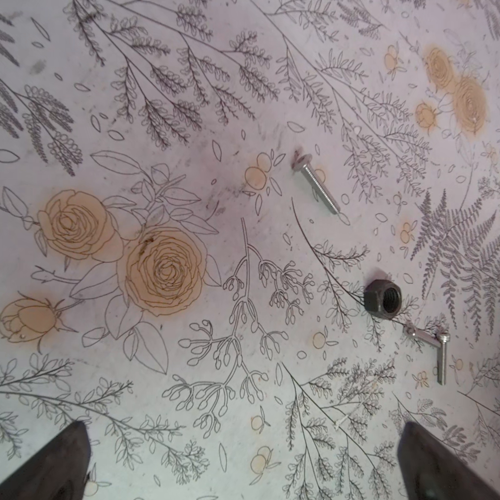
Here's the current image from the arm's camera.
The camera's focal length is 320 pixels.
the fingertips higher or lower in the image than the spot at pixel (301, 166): lower
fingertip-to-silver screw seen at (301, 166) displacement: 2.9 centimetres right, 5.0 centimetres up and 11.2 centimetres forward
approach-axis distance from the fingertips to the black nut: 9.6 centimetres
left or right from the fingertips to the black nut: right
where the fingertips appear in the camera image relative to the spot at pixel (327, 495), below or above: above
